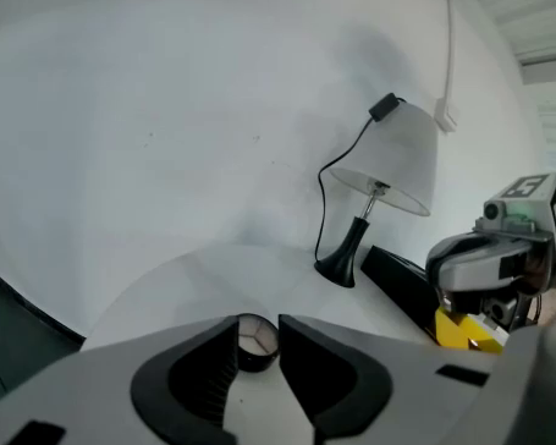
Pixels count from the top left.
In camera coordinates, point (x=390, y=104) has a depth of 26.1 centimetres.
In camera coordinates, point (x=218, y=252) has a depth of 28.5 centimetres.
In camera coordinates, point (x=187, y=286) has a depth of 17.8 centimetres.
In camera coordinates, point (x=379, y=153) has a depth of 27.2 centimetres.
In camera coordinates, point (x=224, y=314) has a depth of 16.4 centimetres.
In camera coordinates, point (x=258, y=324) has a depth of 15.0 centimetres.
